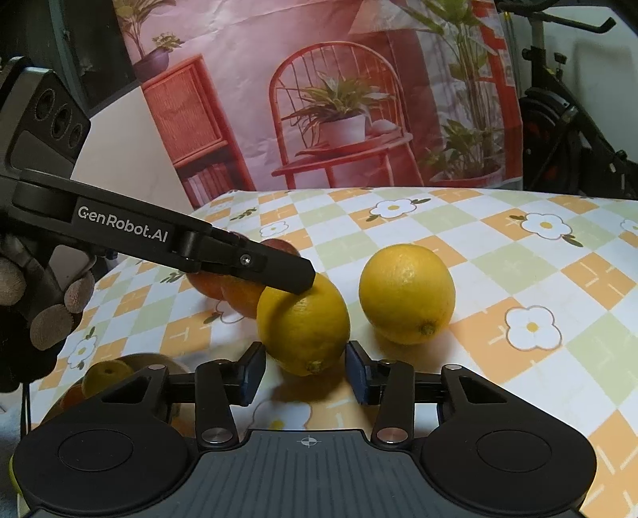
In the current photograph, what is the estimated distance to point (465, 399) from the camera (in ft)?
0.215

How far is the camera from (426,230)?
27.8cm

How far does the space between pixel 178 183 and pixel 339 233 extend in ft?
3.352

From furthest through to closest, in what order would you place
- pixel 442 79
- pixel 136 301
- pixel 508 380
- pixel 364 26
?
pixel 442 79, pixel 364 26, pixel 136 301, pixel 508 380

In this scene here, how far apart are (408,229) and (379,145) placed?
2.246 feet

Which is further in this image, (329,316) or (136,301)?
(136,301)

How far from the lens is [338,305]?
13.9cm

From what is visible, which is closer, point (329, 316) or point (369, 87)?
point (329, 316)

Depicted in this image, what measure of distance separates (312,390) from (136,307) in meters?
0.275

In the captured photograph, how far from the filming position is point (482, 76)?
71.8 centimetres

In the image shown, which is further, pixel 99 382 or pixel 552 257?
pixel 552 257

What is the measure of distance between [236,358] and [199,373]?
0.425ft

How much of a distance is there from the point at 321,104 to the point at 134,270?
26.83 inches

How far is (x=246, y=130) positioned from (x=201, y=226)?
2.681 feet

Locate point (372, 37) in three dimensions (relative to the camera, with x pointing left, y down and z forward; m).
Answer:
(-0.199, -0.722, 0.657)

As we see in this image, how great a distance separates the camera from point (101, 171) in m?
1.026

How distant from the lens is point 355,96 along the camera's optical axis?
762mm

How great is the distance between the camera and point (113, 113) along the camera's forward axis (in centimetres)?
91.2

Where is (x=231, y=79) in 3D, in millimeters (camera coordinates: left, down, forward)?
(213, -571, 693)

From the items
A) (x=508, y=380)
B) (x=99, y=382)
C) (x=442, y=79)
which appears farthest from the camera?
(x=442, y=79)

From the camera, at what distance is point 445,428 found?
0.180ft

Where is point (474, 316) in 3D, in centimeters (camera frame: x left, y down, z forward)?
(-11.0, 2.5, 17.1)

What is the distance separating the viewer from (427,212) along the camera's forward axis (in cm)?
30.7
